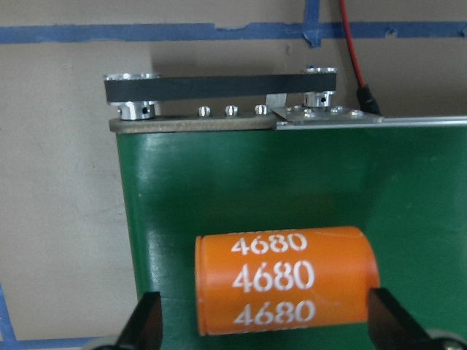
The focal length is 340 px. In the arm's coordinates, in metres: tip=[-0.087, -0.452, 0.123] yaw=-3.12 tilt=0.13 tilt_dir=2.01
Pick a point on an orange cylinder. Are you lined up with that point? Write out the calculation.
Orange cylinder: pixel (309, 277)
Where the gripper would land: (261, 297)
Error right in the image ≈ 0.021 m
Error up in the image ≈ 0.012 m
Image right, in the arm's axes = (cos(yaw), sin(yaw)) = (cos(-3.12), sin(-3.12)) = (-1.000, -0.022)
Image up, in the arm's axes = (-sin(yaw), cos(yaw)) = (0.022, -1.000)
Move = error right × image right + error up × image up = 0.021 × (-1.000, -0.022) + 0.012 × (0.022, -1.000) = (-0.021, -0.012) m
New position = tip + move = (-0.087, -0.452) + (-0.021, -0.012) = (-0.108, -0.464) m
Distance to move = √((-0.021)² + (-0.012)²) = 0.024 m
Lined up (within 0.02 m)? 0.024 ≥ 0.02, so no
